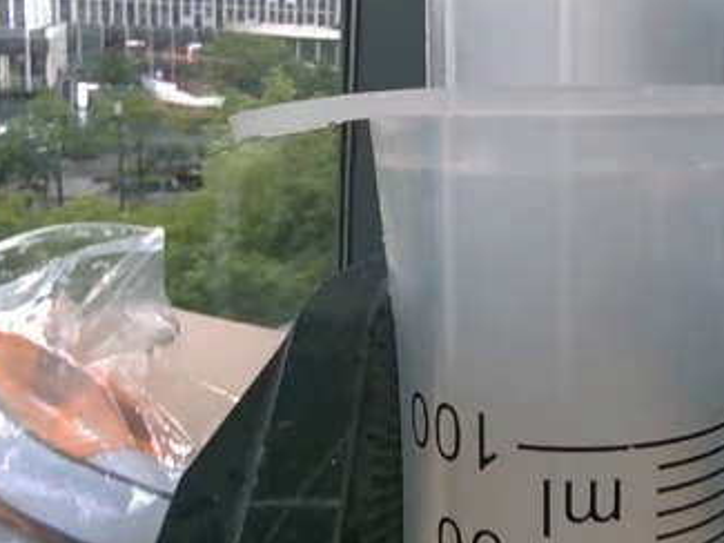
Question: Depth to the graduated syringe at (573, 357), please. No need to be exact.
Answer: 71 mm.

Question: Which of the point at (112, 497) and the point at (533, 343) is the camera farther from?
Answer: The point at (112, 497).

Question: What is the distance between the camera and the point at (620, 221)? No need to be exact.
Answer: 68 mm.

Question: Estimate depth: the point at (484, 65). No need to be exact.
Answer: 76 mm.

